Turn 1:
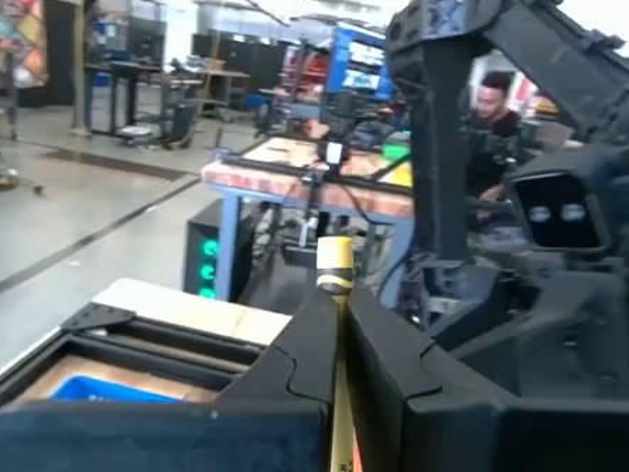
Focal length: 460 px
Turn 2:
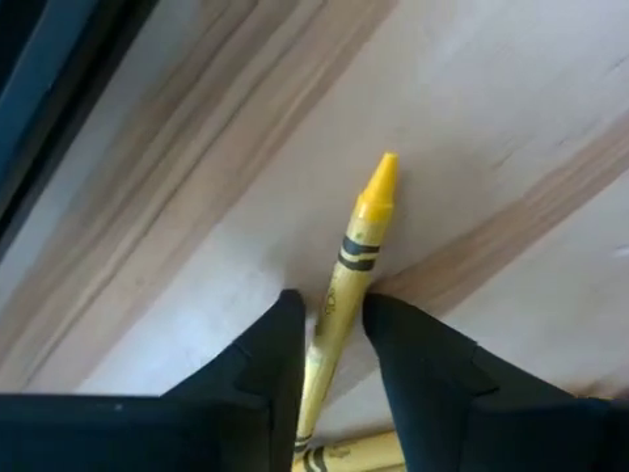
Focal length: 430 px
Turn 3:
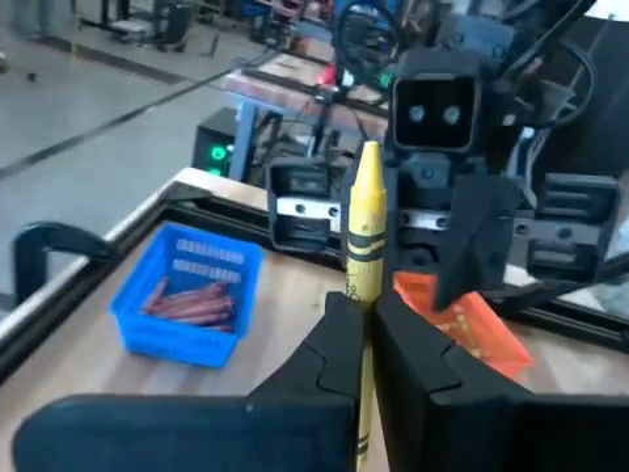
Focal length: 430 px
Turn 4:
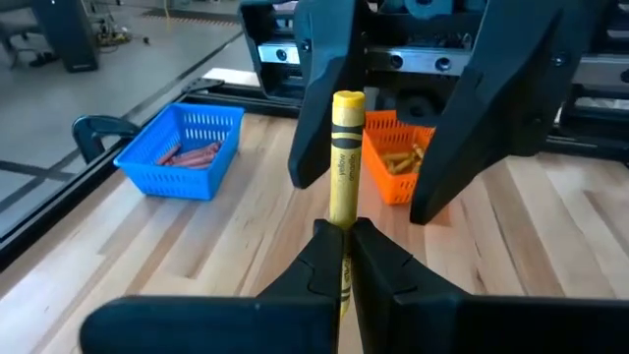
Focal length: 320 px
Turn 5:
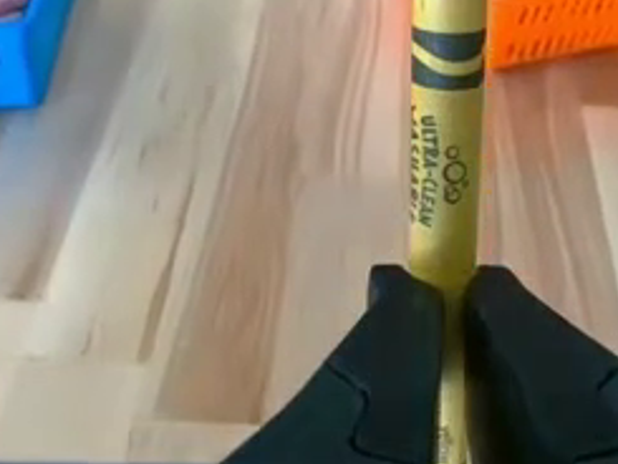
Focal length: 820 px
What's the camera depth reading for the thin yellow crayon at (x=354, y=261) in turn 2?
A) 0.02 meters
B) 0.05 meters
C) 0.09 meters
C)

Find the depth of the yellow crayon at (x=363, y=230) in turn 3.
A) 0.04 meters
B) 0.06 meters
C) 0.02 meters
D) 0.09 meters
D)

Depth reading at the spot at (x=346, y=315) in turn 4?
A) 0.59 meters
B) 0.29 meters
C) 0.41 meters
B)

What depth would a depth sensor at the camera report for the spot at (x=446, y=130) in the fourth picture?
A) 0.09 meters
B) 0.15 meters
A)

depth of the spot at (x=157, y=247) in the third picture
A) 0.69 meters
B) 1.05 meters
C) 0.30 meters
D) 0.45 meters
D)

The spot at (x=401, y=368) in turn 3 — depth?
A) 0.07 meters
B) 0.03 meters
A)

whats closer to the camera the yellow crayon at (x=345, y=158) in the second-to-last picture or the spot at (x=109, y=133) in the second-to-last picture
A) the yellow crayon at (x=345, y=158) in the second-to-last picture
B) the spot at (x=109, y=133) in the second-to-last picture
A)

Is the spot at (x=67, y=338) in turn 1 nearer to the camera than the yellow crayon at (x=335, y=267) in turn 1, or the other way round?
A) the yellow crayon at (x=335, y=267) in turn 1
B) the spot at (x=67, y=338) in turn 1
A)

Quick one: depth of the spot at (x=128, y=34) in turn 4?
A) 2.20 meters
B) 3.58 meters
B)

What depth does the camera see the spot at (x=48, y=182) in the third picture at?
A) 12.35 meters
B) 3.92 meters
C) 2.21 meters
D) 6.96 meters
C)

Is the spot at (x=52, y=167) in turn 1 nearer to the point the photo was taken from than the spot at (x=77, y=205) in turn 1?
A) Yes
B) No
B)

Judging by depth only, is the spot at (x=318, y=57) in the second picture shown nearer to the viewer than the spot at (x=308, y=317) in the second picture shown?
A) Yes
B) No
A)

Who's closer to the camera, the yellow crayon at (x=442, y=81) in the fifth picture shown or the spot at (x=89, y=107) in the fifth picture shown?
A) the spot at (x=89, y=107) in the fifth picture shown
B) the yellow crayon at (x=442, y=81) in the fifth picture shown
B)

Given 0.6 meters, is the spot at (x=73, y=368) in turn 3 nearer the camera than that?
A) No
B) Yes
B)

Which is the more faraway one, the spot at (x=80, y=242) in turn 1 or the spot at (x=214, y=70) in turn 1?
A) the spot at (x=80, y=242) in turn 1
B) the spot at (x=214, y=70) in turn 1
B)

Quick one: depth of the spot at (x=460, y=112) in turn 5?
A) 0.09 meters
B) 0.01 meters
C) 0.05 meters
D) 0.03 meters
A)

